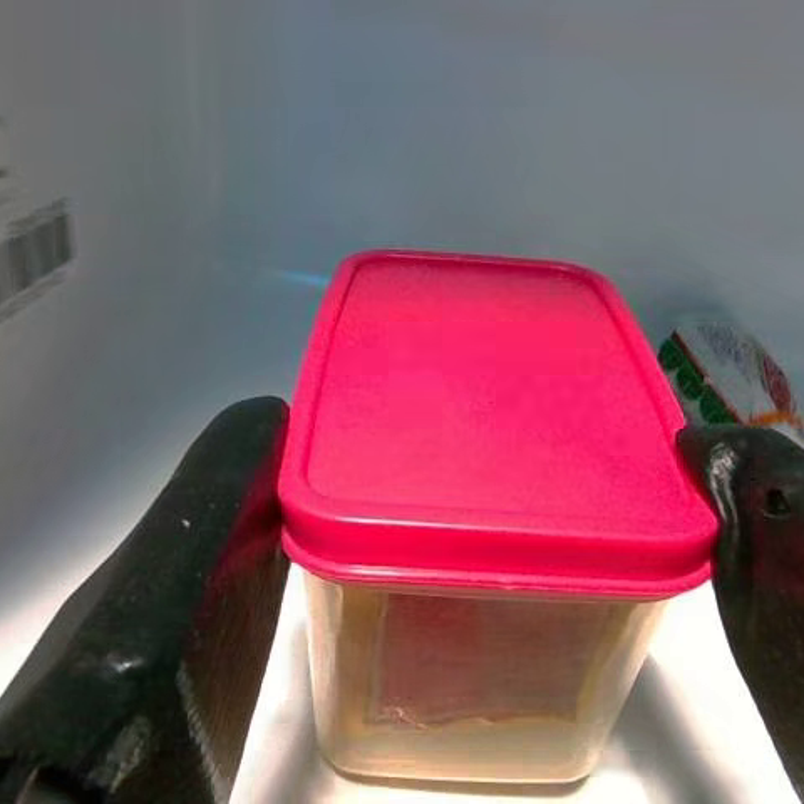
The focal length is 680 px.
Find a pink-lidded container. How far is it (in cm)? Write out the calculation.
Location: (496, 515)
Endpoints: (284, 511), (716, 525)
Apparent size = √((716 − 284)² + (525 − 511)²) = 432 px
Real size ≈ 5.0 cm
Distance = focal length × real size / apparent size = 680 × 5.0 / 432 = 7.9 cm
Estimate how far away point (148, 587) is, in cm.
6.1
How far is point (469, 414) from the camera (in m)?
0.095
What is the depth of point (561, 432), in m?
0.093
